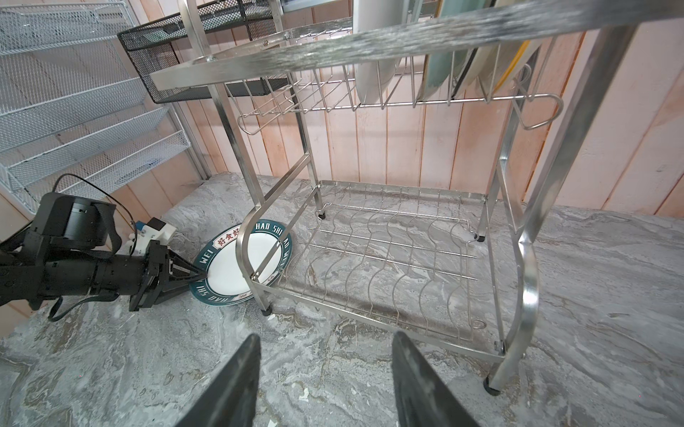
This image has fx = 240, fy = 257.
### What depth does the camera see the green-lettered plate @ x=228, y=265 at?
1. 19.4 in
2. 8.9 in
1. 19.4 in

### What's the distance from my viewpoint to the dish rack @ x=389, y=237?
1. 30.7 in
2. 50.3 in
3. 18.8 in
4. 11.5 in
3. 18.8 in

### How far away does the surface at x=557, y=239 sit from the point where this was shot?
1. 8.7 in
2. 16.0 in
2. 16.0 in

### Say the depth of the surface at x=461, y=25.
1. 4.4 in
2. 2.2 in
1. 4.4 in

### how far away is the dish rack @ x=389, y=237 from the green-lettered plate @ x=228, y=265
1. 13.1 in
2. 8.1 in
1. 13.1 in

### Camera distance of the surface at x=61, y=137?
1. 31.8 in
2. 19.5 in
2. 19.5 in

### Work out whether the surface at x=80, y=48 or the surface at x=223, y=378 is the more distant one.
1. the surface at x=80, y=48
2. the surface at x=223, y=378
1. the surface at x=80, y=48

